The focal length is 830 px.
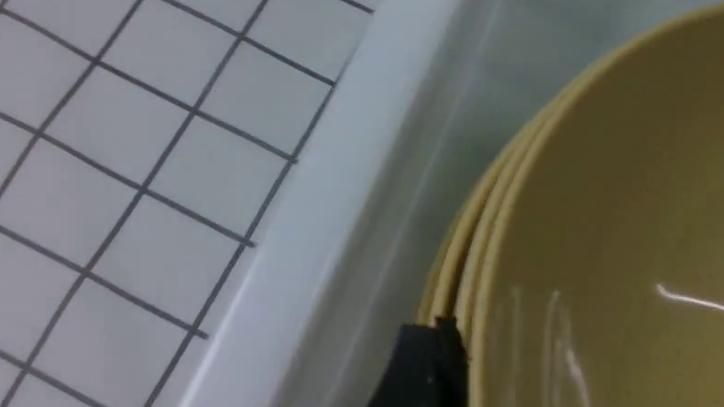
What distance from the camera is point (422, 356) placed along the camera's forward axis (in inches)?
4.09

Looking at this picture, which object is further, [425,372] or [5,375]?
[5,375]

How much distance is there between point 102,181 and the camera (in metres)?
0.343

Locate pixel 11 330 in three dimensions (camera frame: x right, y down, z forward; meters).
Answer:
(-0.133, 0.048, 0.322)

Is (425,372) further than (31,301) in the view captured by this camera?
No

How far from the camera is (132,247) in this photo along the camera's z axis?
0.335 m

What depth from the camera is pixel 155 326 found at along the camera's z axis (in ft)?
1.071

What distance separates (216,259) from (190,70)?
8.6 centimetres

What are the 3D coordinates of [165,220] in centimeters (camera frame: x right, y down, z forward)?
(-8.0, 0.7, 34.0)

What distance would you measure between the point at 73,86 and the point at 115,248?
0.245 ft

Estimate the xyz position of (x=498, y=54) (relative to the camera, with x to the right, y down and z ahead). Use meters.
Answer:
(0.059, -0.064, 0.354)

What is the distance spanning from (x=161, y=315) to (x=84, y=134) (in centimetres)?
8.4

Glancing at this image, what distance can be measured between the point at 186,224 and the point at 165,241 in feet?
0.035

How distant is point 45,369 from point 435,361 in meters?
0.254

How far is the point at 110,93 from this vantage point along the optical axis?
0.355 m

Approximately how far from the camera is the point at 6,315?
0.323m

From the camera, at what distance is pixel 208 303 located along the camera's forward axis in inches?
13.01

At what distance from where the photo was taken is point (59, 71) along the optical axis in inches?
14.03

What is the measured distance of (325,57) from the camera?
0.365 meters

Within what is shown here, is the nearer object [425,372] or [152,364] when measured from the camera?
[425,372]

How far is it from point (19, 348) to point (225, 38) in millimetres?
153
